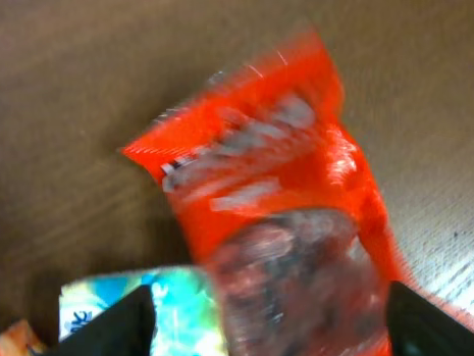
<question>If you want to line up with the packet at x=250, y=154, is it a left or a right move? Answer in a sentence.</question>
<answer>The side of the gripper that the packet at x=250, y=154 is on is the left.</answer>
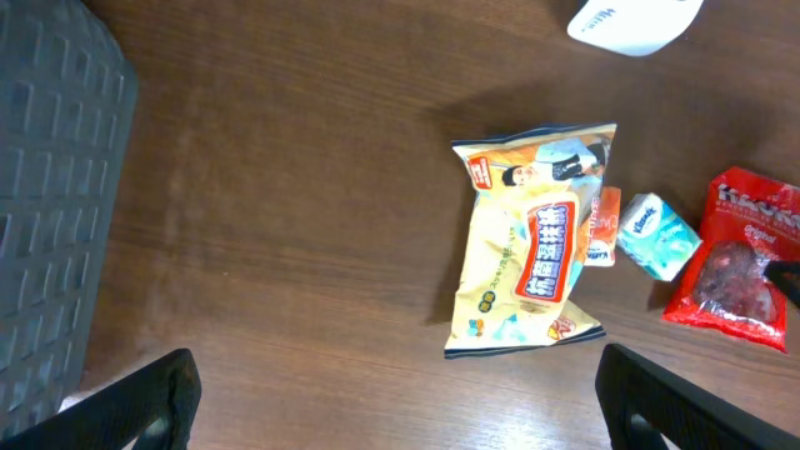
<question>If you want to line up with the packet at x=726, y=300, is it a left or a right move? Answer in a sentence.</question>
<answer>The side of the gripper that the packet at x=726, y=300 is on is the right.</answer>
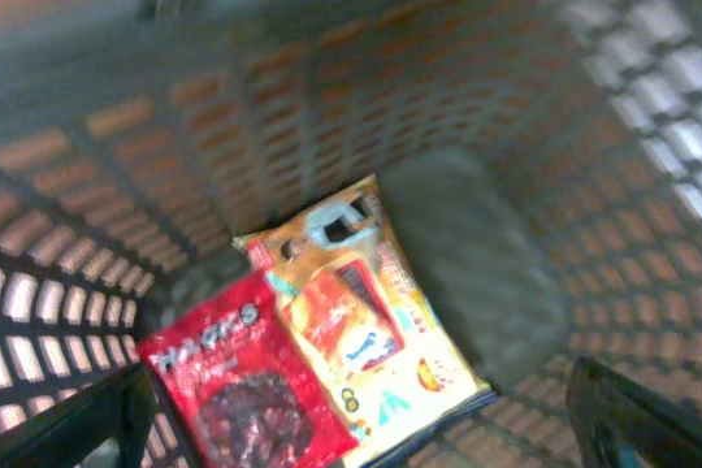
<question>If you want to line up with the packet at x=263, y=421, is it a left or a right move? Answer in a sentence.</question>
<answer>The side of the gripper that the packet at x=263, y=421 is on is the left.</answer>
